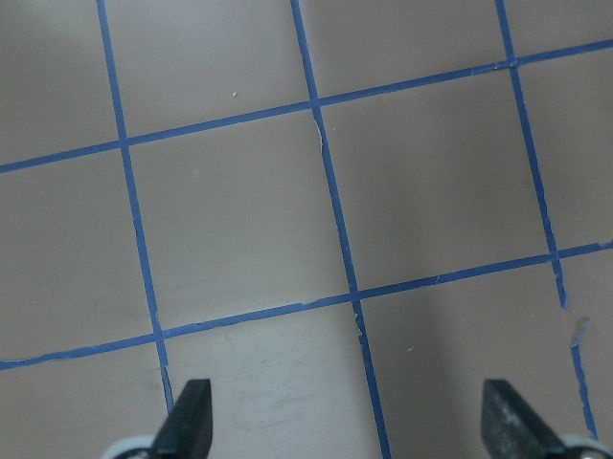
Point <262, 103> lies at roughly 54.3 cm from the camera.
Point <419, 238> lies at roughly 53.2 cm from the camera.
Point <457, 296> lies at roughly 52.8 cm from the camera.
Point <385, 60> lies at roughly 54.2 cm from the camera.
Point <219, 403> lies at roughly 52.9 cm from the camera.
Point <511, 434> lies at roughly 12.3 cm from the camera.
